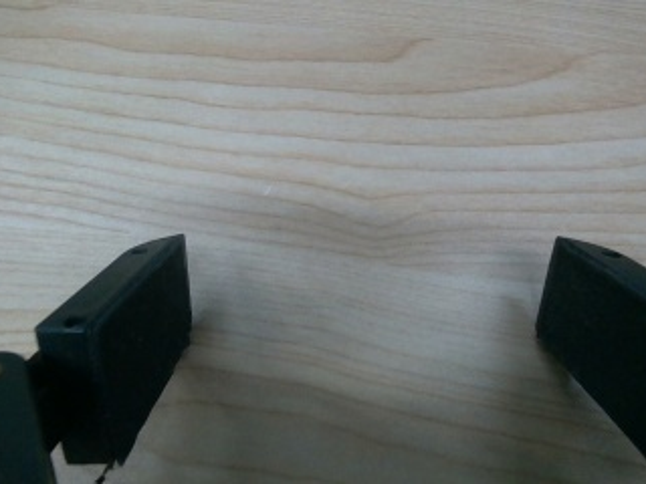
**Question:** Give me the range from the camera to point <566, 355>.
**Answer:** Approximately 3.3 inches

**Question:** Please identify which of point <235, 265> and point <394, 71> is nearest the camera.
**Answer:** Point <235, 265>

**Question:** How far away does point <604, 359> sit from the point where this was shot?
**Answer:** Approximately 2.9 inches

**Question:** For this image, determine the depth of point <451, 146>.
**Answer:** Approximately 5.0 inches

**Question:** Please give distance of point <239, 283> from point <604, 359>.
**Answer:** Approximately 3.0 inches

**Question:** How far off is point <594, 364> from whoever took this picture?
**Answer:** Approximately 3.0 inches

